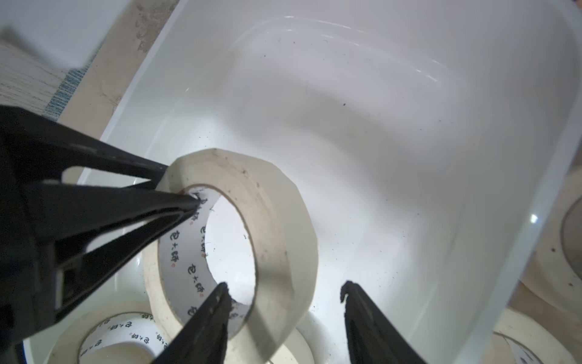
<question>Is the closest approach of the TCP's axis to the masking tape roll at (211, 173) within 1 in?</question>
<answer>no</answer>
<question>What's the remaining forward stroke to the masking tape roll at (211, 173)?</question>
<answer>About 3 cm.</answer>
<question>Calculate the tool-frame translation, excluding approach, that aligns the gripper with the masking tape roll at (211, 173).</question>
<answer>Left: 4 cm / up: 4 cm.</answer>
